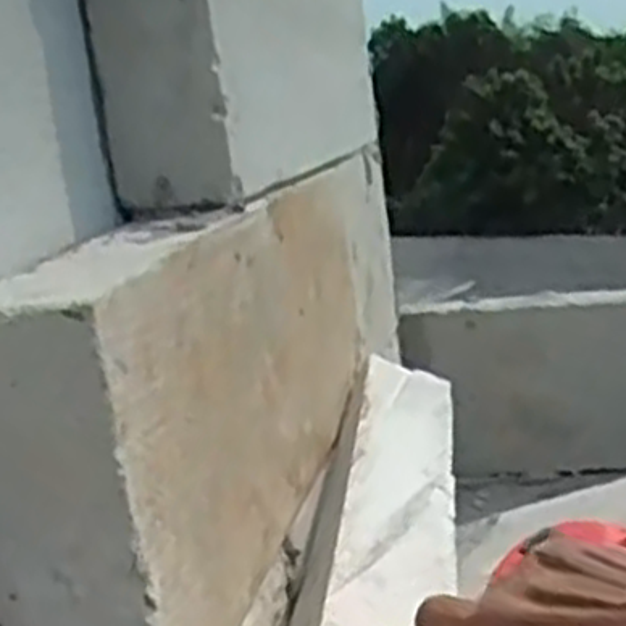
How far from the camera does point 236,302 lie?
2.174ft

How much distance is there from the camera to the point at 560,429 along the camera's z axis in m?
1.327

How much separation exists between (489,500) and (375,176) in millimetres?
410

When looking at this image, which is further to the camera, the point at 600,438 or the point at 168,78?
the point at 600,438

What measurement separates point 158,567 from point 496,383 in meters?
0.892

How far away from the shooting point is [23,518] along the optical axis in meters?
0.477

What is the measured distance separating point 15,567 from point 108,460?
0.064m

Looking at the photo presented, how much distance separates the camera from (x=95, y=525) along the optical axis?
474 millimetres

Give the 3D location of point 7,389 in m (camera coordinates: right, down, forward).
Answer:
(-0.121, 0.031, 0.466)

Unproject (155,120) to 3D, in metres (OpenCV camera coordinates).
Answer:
(-0.094, -0.115, 0.711)

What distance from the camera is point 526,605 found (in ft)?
1.376

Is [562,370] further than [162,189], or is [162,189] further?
[562,370]

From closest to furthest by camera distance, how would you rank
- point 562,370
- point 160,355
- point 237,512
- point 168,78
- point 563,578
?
point 563,578 < point 160,355 < point 237,512 < point 168,78 < point 562,370

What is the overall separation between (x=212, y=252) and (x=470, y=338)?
74.9 centimetres

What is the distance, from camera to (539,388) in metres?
1.325

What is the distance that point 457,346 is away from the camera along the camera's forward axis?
1.343m

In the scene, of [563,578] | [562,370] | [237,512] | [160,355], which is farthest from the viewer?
[562,370]

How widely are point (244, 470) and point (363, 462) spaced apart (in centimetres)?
15.2

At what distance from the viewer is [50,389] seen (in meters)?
0.464

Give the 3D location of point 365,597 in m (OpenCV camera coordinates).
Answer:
(0.029, 0.156, 0.627)

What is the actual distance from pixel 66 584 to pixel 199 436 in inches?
4.55

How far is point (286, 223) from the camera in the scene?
0.808 meters
